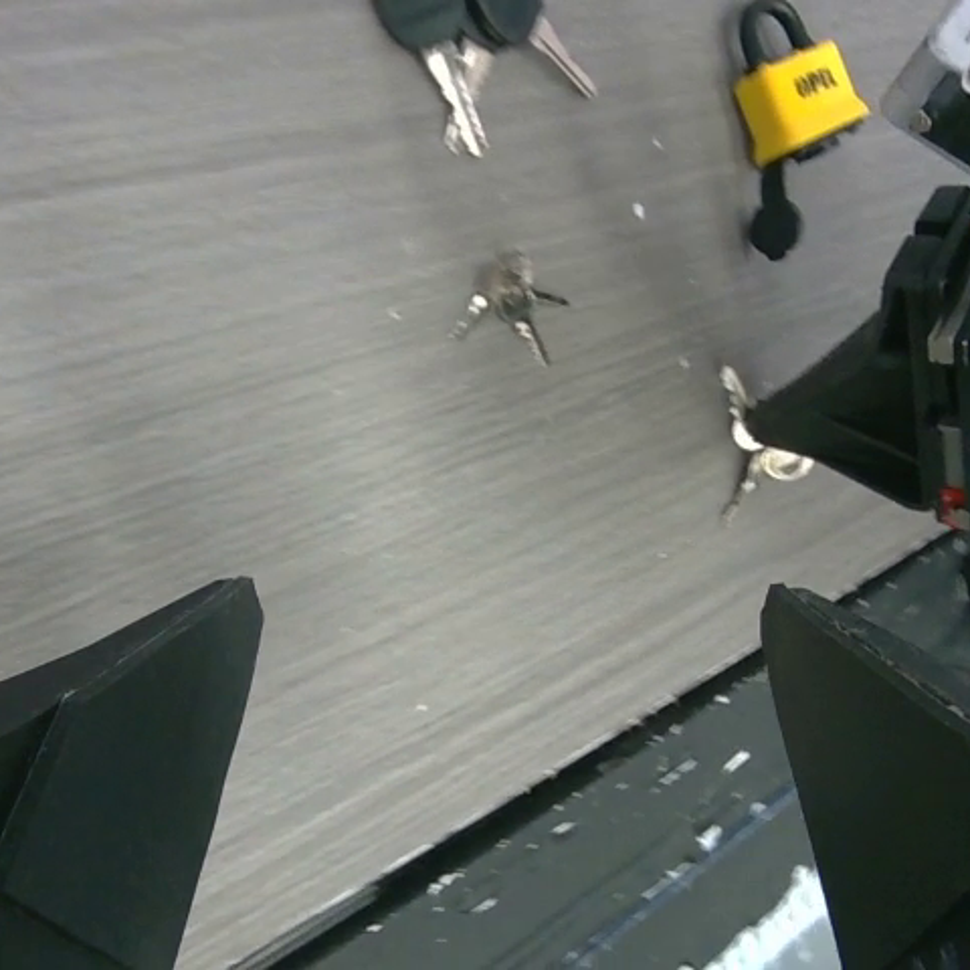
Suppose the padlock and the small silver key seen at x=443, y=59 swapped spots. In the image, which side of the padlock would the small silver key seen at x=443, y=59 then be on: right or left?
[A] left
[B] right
B
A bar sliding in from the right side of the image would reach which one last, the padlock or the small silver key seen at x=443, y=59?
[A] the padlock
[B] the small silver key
B
